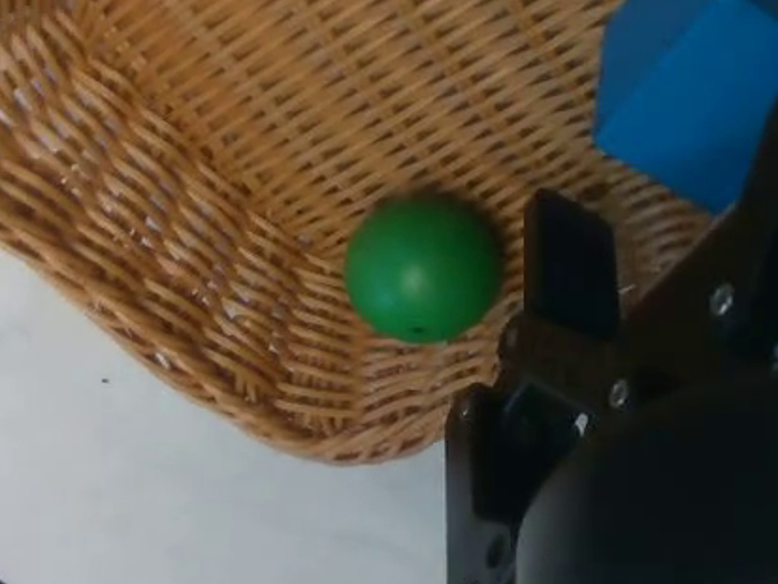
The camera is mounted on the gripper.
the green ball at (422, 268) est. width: 4.5 cm
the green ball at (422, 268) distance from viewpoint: 31.2 cm
